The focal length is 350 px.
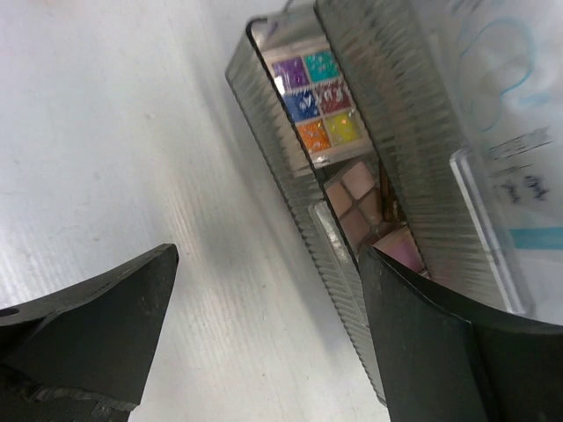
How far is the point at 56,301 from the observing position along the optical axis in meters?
0.09

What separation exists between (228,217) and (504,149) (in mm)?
182

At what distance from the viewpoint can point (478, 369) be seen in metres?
0.06

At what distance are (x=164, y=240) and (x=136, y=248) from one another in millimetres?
19

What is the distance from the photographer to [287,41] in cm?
18.8

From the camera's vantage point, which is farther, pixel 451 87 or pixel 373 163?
pixel 373 163

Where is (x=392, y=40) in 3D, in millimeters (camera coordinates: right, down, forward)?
(43, -69, 133)

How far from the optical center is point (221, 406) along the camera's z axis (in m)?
0.25

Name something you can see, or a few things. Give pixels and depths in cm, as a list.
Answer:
- slightly open bottom drawer [352,265]: 19.4 cm
- colourful eyeshadow palette [318,98]: 19.4 cm
- pink-brown palette [360,205]: 20.5 cm

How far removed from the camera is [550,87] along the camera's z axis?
11.1 centimetres

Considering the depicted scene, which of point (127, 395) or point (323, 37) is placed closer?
point (127, 395)

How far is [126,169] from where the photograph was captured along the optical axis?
0.23 metres

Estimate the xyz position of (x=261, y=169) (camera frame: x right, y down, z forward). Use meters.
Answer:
(-0.015, -0.036, 0.265)

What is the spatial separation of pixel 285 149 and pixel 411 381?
5.35 inches

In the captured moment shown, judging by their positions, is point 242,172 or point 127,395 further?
point 242,172

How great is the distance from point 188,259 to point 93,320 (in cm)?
16.1

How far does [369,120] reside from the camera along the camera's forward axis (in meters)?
0.17

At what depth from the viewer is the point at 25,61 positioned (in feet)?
0.70
